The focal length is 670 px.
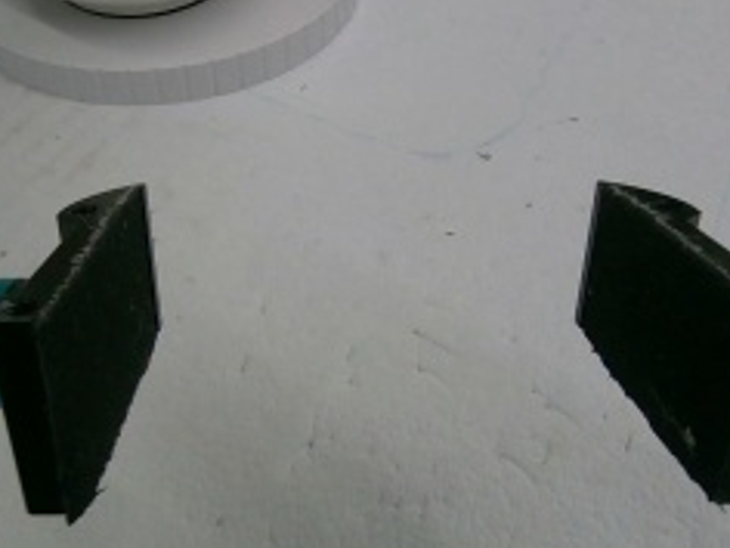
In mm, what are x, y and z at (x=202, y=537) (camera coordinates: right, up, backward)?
(-37, -60, -150)

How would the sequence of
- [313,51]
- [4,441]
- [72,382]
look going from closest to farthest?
[72,382] < [4,441] < [313,51]

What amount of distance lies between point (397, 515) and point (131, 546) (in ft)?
0.199

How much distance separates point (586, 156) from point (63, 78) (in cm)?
18.6

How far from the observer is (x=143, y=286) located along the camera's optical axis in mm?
110

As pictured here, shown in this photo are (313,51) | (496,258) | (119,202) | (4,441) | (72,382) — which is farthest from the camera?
(313,51)

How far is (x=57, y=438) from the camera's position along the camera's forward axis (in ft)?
0.247

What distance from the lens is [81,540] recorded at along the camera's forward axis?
147 millimetres

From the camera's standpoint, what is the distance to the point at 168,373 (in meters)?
0.175

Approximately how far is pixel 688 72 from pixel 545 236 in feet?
0.364

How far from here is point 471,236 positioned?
21.1 cm

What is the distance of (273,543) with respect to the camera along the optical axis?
0.151m

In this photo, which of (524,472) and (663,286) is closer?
(663,286)

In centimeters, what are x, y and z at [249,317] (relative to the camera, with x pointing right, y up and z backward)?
(-3.3, -1.2, -18.7)

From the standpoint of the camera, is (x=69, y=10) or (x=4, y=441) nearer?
(x=4, y=441)

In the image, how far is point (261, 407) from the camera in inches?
6.72

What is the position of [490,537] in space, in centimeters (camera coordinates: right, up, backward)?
(2.8, -6.0, -15.5)

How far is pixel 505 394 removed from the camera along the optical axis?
17.8cm

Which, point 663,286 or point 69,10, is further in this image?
point 69,10

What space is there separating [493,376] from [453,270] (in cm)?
3.6

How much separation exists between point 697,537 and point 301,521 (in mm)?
90

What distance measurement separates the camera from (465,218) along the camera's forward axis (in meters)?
0.215
